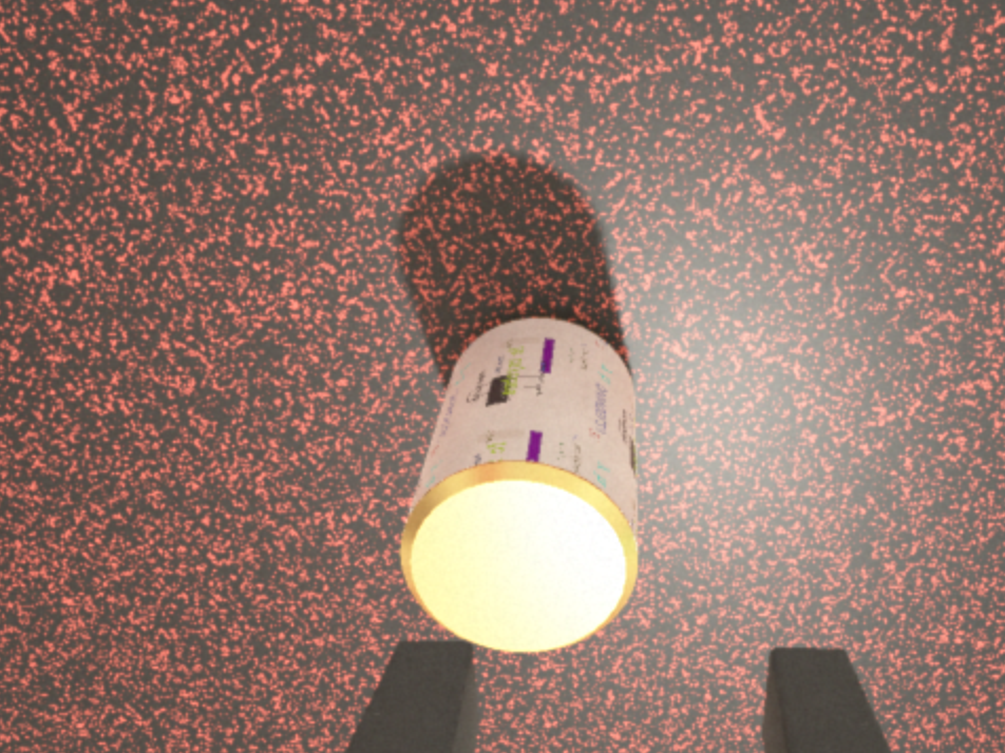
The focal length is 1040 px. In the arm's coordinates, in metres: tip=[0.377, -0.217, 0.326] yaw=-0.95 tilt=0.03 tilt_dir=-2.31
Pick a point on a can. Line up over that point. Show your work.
Can: at (528, 492)
Spot straight below the gripper: (622, 92)
Error right in the picture ~ -0.027 m
Error up in the picture ~ -0.093 m
Picture right, in the arm's axes = (cos(yaw), sin(yaw)) = (cos(-0.95), sin(-0.95)) = (0.582, -0.813)
Picture up, in the arm's axes = (-sin(yaw), cos(yaw)) = (0.813, 0.582)
Move = error right * picture right + error up * picture up = -0.027 * (0.582, -0.813) + (-0.093) * (0.813, 0.582) = (-0.091, -0.032) m
Target = tip + move = (0.377, -0.217) + (-0.091, -0.032) = (0.286, -0.249) m
Distance to move = sqrt((-0.091)**2 + (-0.032)**2) = 0.096 m
Lined up to begin with (within 0.02 m)? 0.096 >= 0.02, so no
